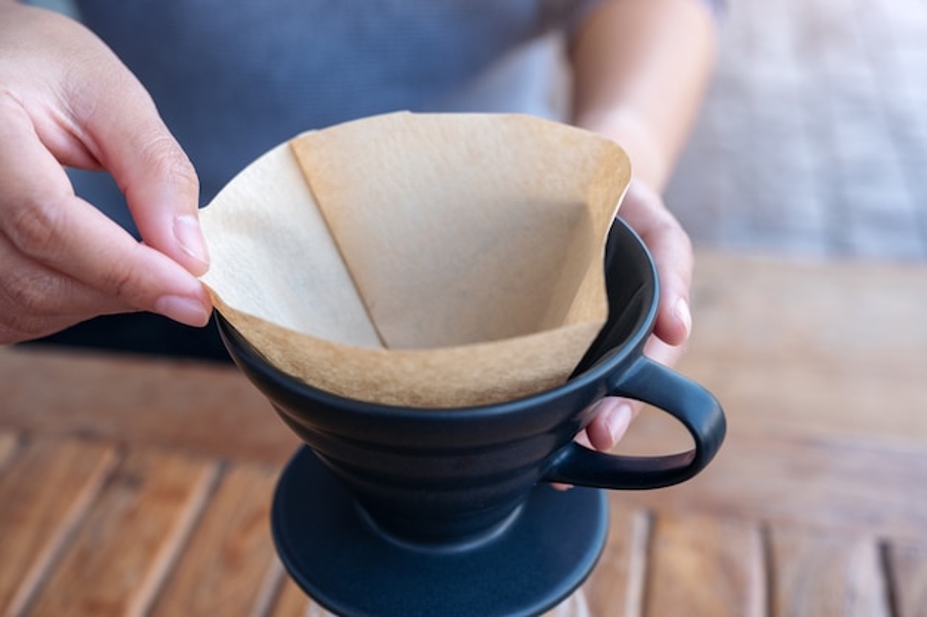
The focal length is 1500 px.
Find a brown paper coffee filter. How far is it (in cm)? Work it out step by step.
Pixel: (421, 255)
Edges: (205, 275), (604, 240)
Span in the image = sqrt((604 - 205)^2 + (275 - 240)^2) = 401 px
Real span: about 11.9 cm
Distance from the camera = focal length * real span / span in the image = 1500 * 11.9 / 401 = 44.5 cm
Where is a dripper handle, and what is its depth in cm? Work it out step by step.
Pixel: (649, 466)
Edges: (550, 481), (713, 395)
Span in the image = sqrt((713 - 550)^2 + (481 - 395)^2) = 184 px
Real span: about 4.6 cm
Distance from the camera = focal length * real span / span in the image = 1500 * 4.6 / 184 = 37.5 cm
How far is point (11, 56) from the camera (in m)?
0.457
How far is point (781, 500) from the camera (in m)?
0.529
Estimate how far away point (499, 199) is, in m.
0.446
